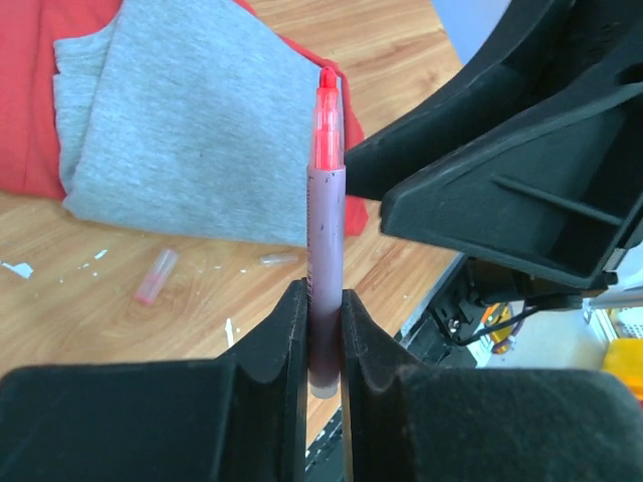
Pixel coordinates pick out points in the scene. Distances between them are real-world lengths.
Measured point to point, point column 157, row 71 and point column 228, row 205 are 9.9 cm apart.
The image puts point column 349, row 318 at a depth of 10.9 cm.
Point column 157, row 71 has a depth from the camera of 25.9 cm.
